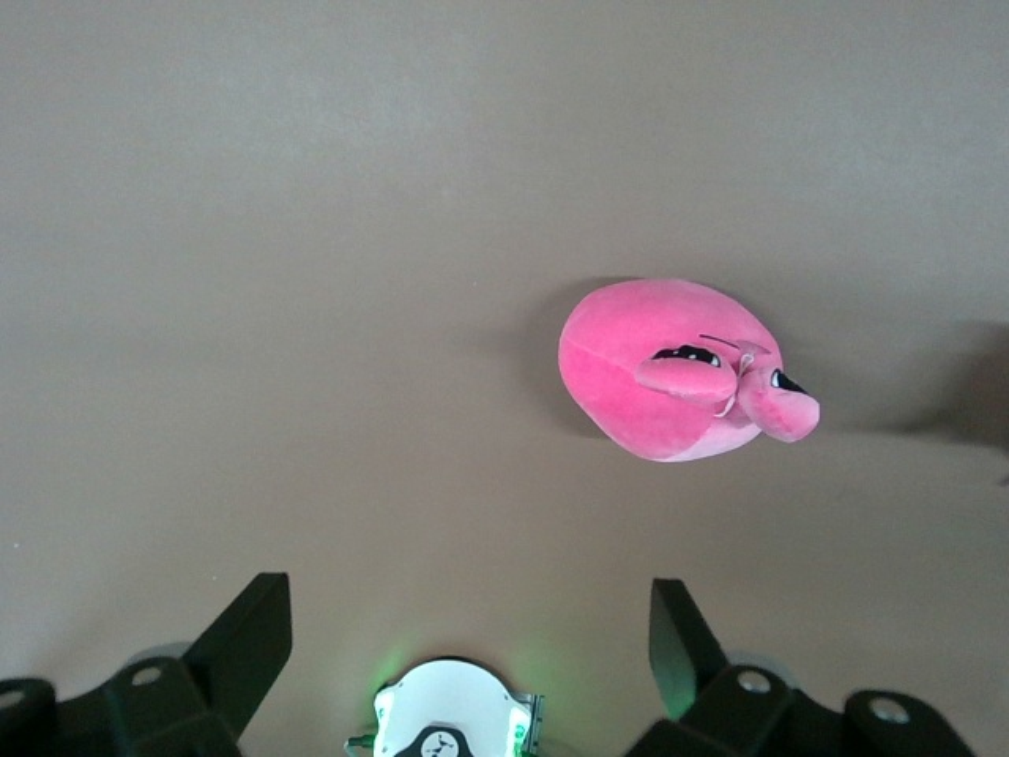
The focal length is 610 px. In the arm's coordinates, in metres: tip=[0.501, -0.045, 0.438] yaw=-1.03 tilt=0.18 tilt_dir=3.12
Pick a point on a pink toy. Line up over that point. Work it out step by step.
Pink toy: pixel (670, 363)
Going straight down, the gripper lands at: (541, 344)
Offset right in the picture ≈ 0.092 m
Offset up in the picture ≈ 0.016 m, ignoring height (the point only appears below the landing spot because of the viewpoint)
Picture right, in the arm's axes = (cos(yaw), sin(yaw)) = (cos(-1.03), sin(-1.03)) = (0.515, -0.857)
Picture up, in the arm's axes = (-sin(yaw), cos(yaw)) = (0.857, 0.515)
Move = offset right × picture right + offset up × picture up = 0.092 × (0.515, -0.857) + 0.016 × (0.857, 0.515) = (0.061, -0.071) m
Goal = tip + move = (0.501, -0.045) + (0.061, -0.071) = (0.562, -0.116) m
Distance to move = √(0.061² + (-0.071)²) = 0.094 m
Already lined up (within 0.02 m)? 0.094 ≥ 0.02, so no
